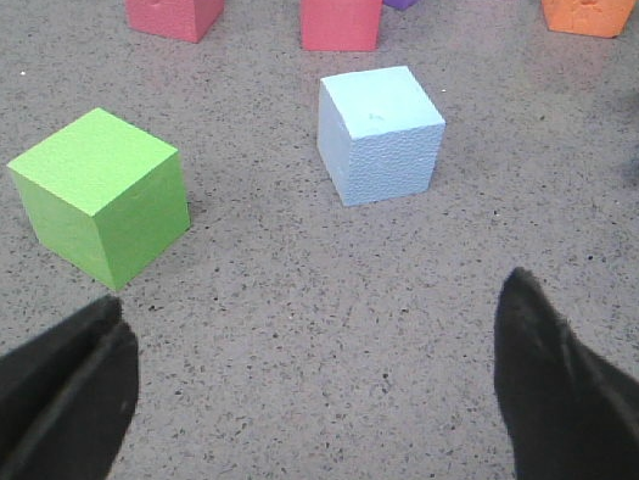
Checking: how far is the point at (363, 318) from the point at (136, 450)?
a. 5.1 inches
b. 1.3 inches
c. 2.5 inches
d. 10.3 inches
a
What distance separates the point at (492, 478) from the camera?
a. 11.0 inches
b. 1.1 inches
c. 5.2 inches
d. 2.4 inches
a
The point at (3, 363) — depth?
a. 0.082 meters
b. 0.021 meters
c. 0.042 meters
a
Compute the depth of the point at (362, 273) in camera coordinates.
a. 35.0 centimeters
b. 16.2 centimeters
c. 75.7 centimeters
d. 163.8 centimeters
a
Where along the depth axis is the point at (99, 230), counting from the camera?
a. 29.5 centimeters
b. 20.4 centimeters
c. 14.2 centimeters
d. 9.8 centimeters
a
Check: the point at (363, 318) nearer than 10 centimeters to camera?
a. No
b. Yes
a
